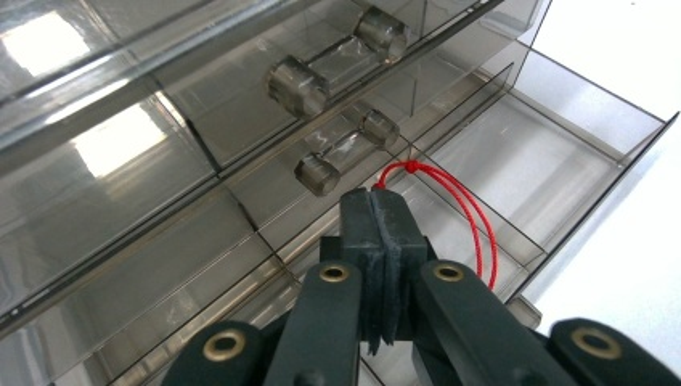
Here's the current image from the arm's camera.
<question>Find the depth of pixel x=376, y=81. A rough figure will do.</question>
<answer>Roughly 0.11 m</answer>
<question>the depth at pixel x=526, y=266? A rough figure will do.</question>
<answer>Roughly 0.14 m</answer>
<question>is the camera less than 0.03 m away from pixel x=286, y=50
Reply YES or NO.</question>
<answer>NO</answer>
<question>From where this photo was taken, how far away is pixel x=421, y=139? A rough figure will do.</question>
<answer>Roughly 0.17 m</answer>
